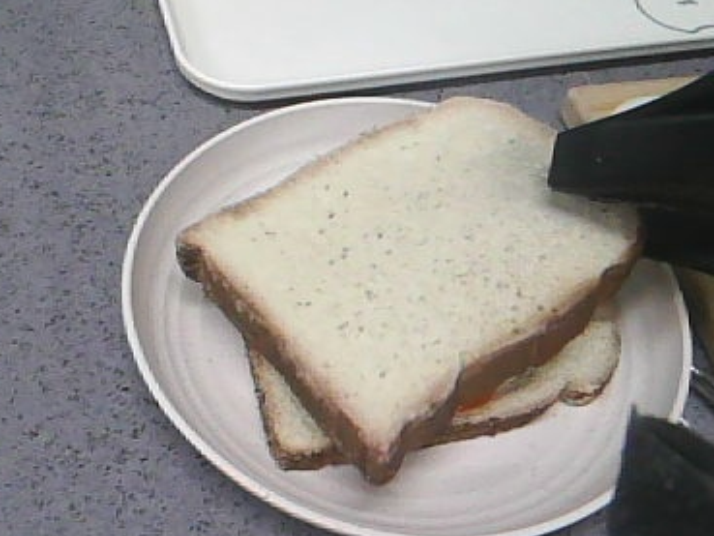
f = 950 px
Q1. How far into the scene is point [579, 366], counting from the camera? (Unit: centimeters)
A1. 33.2 centimeters

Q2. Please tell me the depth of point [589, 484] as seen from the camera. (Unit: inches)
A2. 12.1 inches

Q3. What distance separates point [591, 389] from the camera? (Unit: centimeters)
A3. 33.1 centimeters

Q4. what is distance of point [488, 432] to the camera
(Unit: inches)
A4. 12.7 inches

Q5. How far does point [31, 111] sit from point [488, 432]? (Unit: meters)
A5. 0.239 meters

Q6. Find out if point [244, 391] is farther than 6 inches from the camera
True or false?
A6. true

